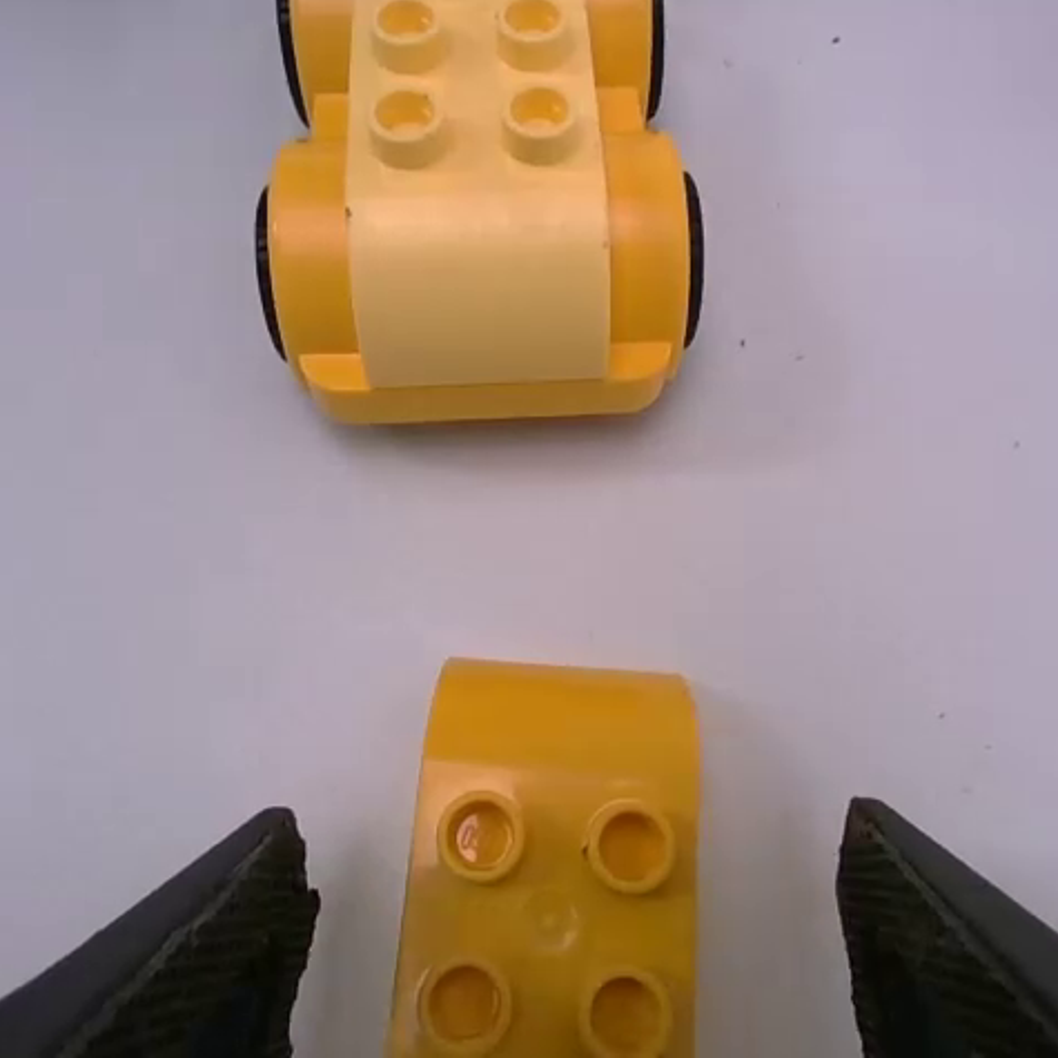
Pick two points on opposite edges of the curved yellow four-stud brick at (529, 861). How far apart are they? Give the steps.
Physical span ≈ 3.1 cm
Edges: (410, 858), (695, 866)
Span in the image = sqrt((695 - 410)^2 + (866 - 858)^2) = 285 px
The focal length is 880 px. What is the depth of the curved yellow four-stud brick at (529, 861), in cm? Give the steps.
Distance = focal length * physical span / span in the image = 880 * 3.1 / 285 = 9.6 cm
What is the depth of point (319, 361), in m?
0.118
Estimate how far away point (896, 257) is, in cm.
15.3
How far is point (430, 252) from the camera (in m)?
0.106
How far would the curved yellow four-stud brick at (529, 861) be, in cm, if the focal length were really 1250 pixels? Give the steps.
Distance = focal length * physical span / span in the image = 1250 * 3.1 / 285 = 13.6 cm
